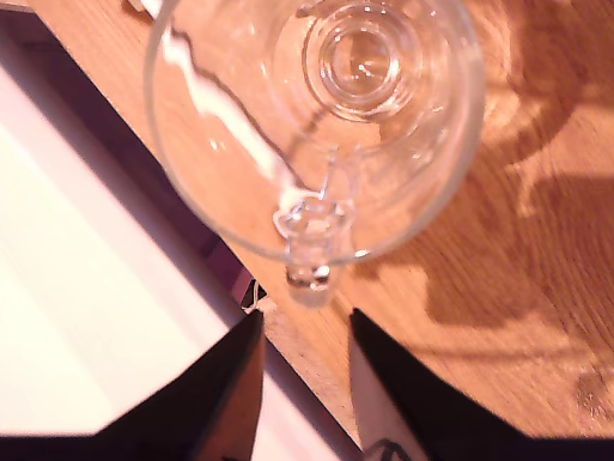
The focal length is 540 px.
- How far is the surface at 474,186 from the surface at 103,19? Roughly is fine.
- 16cm
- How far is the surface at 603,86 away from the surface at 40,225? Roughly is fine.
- 24cm
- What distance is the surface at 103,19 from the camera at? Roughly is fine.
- 21cm
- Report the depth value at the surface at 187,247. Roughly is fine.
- 26cm
